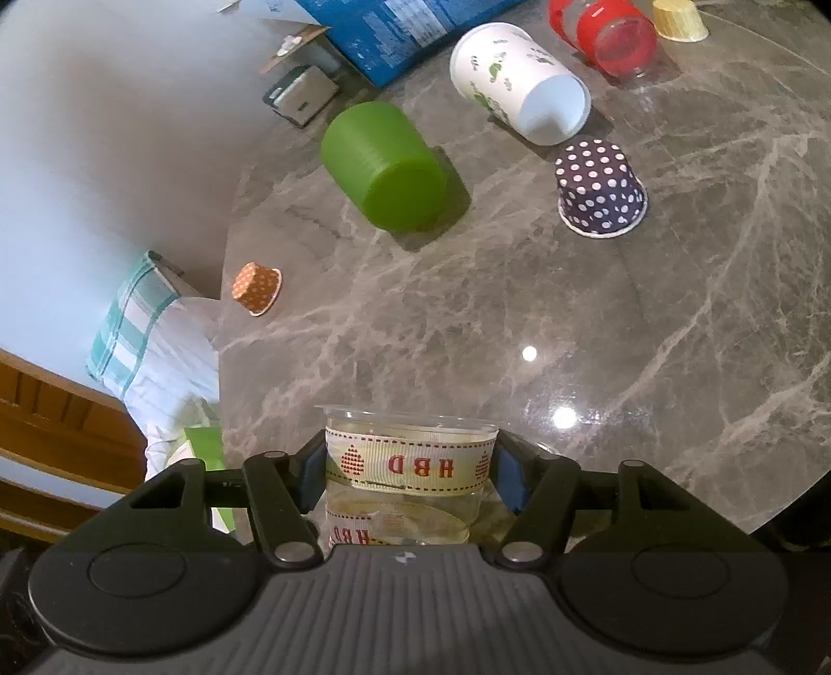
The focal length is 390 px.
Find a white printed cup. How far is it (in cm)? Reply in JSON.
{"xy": [519, 86], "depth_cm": 17.2}
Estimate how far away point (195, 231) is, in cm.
69.6
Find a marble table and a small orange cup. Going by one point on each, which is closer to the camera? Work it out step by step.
Marble table: pixel (648, 322), depth ≈ 14.3 cm
Small orange cup: pixel (257, 288), depth ≈ 31.6 cm
Comparison: 14.3 < 31.6
Answer: marble table
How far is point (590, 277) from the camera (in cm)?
16.6
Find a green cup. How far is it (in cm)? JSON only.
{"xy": [387, 166], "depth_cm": 20.4}
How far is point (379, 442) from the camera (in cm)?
10.7
